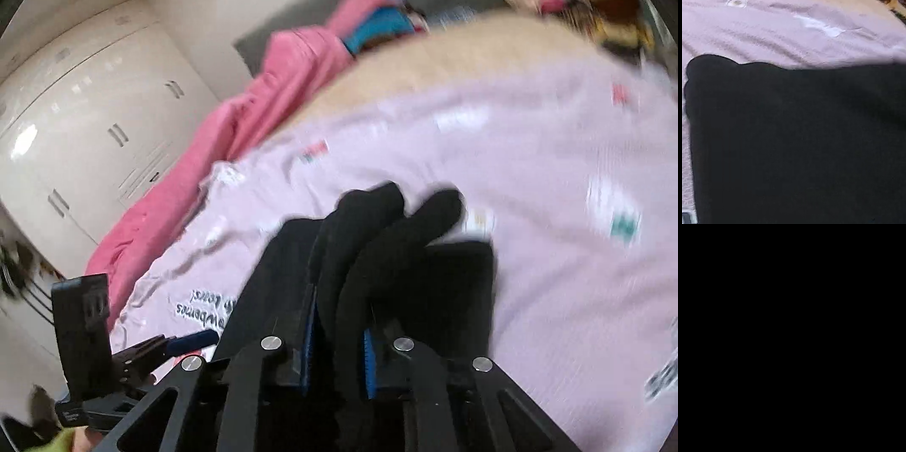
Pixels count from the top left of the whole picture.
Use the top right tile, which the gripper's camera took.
### What distance is the surface at (900, 181) from the camera at?
~14.7 centimetres

### Ranking the surface at (817, 196) and the surface at (844, 41) by distance from the camera, which comes out farther?
the surface at (844, 41)

### From this vantage point, how far off is the surface at (811, 194)?
~12.7 centimetres

### I'd like the distance from the camera to the surface at (775, 42).
~33.0 centimetres

### What's the spatial distance between the surface at (811, 194) and the surface at (775, 42)?
~24.7 centimetres

### distance the surface at (829, 181) and the surface at (900, 181)
~5.0 centimetres

### Distance of the surface at (829, 181) from the lens?
~13.5 centimetres

### What depth does the camera see the surface at (893, 184) at?
~14.4 centimetres

